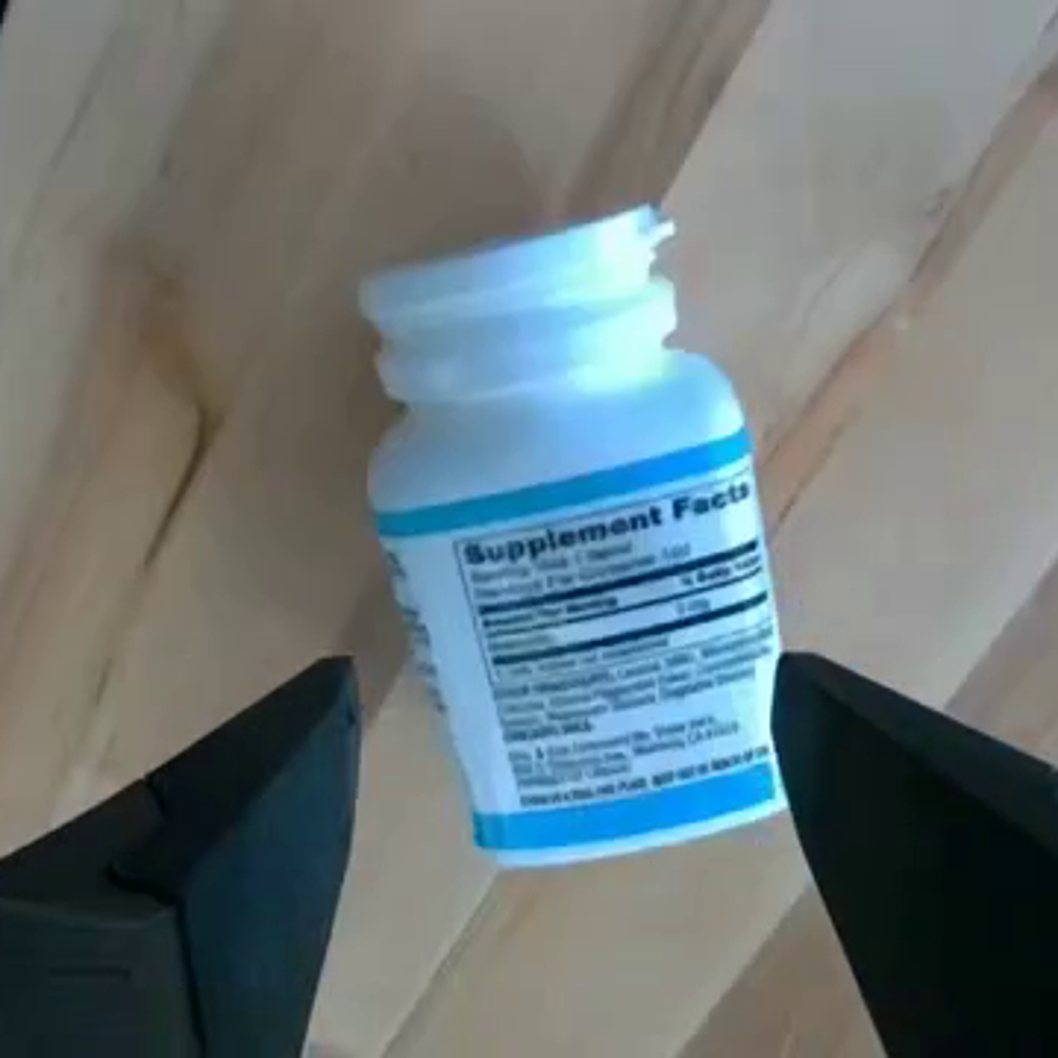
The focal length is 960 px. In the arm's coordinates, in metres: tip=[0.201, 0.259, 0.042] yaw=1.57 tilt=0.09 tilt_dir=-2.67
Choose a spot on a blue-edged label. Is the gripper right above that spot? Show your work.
Blue-edged label: pixel (559, 559)
Spot straight below the gripper: (579, 651)
Offset right in the picture ≈ -0.003 m
Offset up in the picture ≈ 0.012 m
Picture right, in the arm's axes = (cos(yaw), sin(yaw)) = (cos(1.57), sin(1.57)) = (0.001, 1.000)
Picture up, in the arm's axes = (-sin(yaw), cos(yaw)) = (-1.000, 0.001)
Move = offset right · picture right + offset up · picture up = -0.003 · (0.001, 1.000) + 0.012 · (-1.000, 0.001) = (-0.012, -0.003) m
New position = tip + move = (0.201, 0.259) + (-0.012, -0.003) = (0.189, 0.256) m
Length of the move = √((-0.012)² + (-0.003)²) = 0.012 m
Lined up (within 0.02 m)? 0.012 < 0.02, so yes
